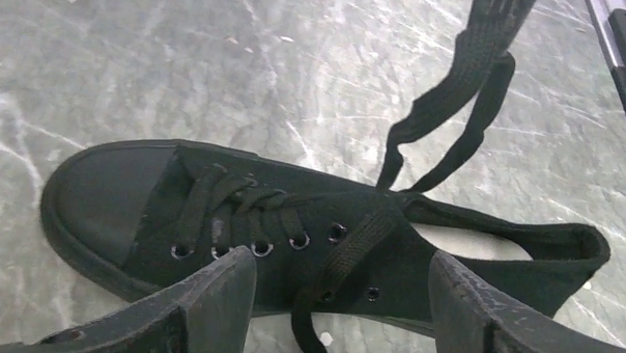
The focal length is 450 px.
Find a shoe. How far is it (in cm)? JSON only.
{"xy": [151, 204], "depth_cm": 19.2}
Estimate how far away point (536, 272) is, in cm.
19.1
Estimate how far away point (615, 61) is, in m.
0.404
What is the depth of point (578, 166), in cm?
32.0
